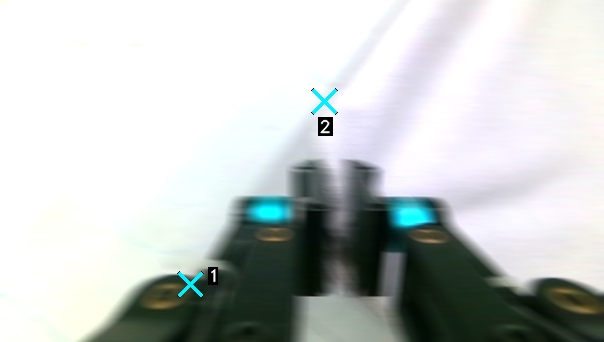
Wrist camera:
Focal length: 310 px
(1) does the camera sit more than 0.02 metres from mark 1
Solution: Yes.
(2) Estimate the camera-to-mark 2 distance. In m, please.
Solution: 0.181 metres.
